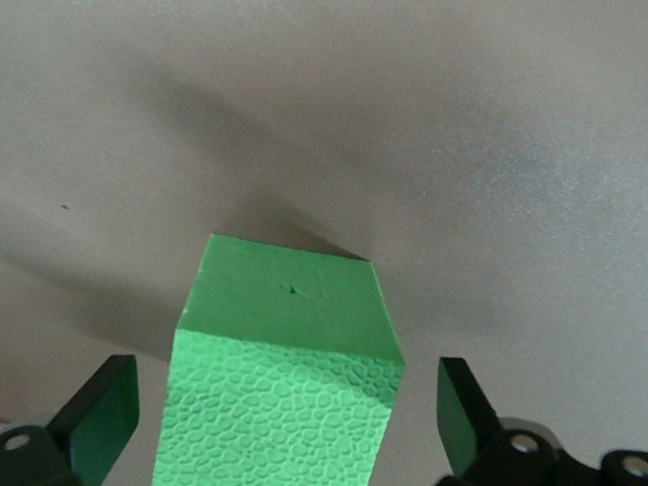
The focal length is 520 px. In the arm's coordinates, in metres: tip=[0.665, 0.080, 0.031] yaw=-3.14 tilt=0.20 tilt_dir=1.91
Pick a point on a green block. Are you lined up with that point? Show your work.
Green block: pixel (282, 386)
Where the gripper would land: (287, 387)
Offset right in the picture ~ -0.001 m
Offset up in the picture ~ 0.019 m
Picture right, in the arm's axes = (cos(yaw), sin(yaw)) = (cos(-3.14), sin(-3.14)) = (-1.000, -0.002)
Picture up, in the arm's axes = (-sin(yaw), cos(yaw)) = (0.002, -1.000)
Move = offset right * picture right + offset up * picture up = -0.001 * (-1.000, -0.002) + 0.019 * (0.002, -1.000) = (0.001, -0.019) m
Target = tip + move = (0.665, 0.080) + (0.001, -0.019) = (0.666, 0.061) m
Length of the move = sqrt(0.001**2 + (-0.019)**2) = 0.019 m
Lined up (within 0.02 m)? 0.019 < 0.02, so yes
